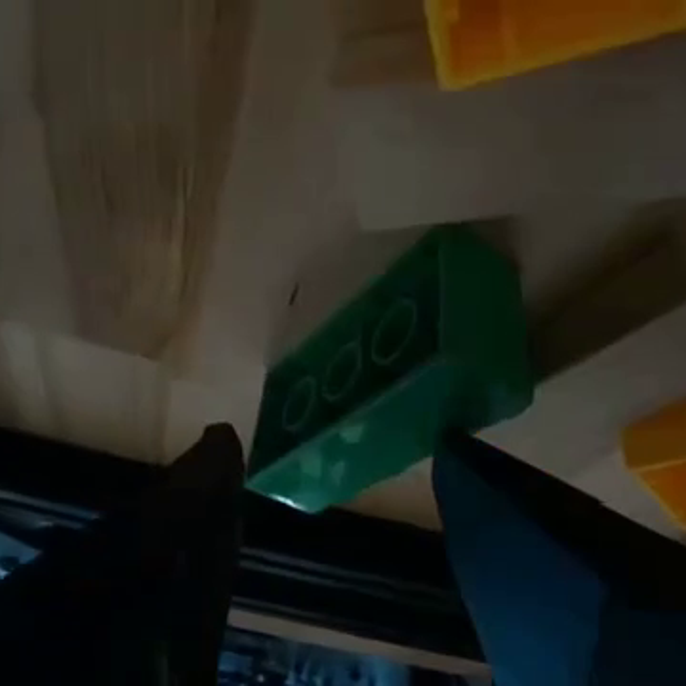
Q1. Please estimate the fingertips' distance from the green brick.
A1. 1.8 cm

